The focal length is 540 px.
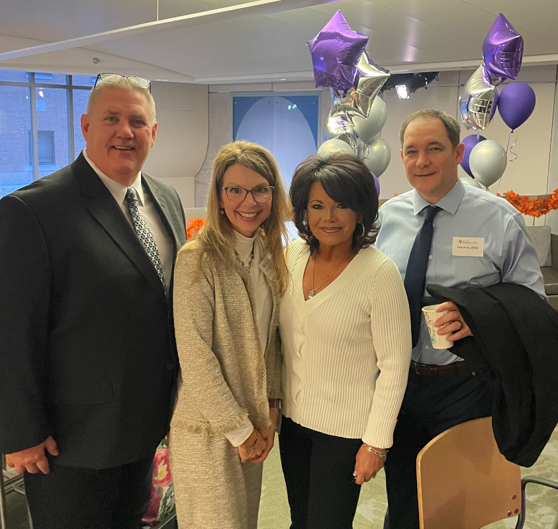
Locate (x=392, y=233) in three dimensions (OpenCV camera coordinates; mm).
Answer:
(452, -126, 2156)

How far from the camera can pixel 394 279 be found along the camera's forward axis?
1678mm

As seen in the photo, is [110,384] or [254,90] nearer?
[110,384]

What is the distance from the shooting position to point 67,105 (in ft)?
31.8

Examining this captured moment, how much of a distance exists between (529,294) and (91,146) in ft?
5.04

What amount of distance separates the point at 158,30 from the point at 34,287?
8.73ft

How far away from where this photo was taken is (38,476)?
5.55 feet

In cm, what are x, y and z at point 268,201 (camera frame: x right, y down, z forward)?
(-3, -20, 170)

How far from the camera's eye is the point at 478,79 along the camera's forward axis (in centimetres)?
406

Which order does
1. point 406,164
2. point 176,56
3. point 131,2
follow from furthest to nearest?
point 176,56
point 131,2
point 406,164

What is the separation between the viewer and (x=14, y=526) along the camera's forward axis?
8.98ft

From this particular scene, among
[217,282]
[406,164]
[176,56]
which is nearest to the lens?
[217,282]

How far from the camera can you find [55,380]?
1641 millimetres

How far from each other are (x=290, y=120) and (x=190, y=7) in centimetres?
533

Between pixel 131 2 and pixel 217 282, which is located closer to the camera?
pixel 217 282

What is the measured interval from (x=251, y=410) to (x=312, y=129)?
26.8ft

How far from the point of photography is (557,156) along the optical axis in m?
7.40

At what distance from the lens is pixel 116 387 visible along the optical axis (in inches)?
65.0

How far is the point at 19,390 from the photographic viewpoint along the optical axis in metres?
1.57

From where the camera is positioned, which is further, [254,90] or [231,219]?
[254,90]

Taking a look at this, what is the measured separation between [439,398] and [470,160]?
3.52 meters

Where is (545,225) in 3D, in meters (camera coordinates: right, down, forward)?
(3.68, -0.54, 7.46)

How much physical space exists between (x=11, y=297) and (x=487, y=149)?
4323 mm
